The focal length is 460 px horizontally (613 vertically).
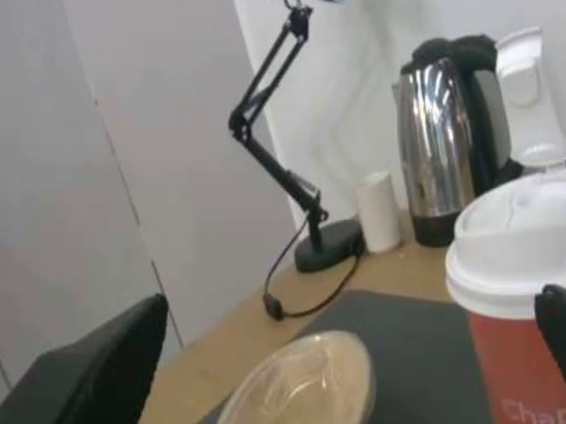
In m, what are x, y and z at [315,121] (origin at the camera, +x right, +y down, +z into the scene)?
(0.083, -0.166, 1.150)

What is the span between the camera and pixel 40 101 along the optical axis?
115.1 cm

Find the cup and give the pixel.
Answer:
(523, 372)

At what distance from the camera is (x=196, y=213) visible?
1289 mm

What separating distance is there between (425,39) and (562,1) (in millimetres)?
240

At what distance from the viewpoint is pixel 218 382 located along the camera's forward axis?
668 mm

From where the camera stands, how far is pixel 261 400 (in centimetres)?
46.4

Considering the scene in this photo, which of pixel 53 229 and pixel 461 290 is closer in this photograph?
pixel 461 290

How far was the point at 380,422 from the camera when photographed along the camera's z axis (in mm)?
450

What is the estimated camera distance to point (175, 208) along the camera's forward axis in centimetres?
127.0

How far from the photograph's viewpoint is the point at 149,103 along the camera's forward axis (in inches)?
48.50

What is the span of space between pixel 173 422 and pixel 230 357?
0.125m

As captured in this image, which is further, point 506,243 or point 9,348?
point 9,348

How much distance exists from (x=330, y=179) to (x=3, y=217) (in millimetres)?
791

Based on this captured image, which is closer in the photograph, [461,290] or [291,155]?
[461,290]

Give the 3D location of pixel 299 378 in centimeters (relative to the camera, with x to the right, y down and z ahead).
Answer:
(1.8, 13.2, 47.3)

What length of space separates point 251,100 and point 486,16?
0.448 m

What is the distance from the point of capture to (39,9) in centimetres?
114.2
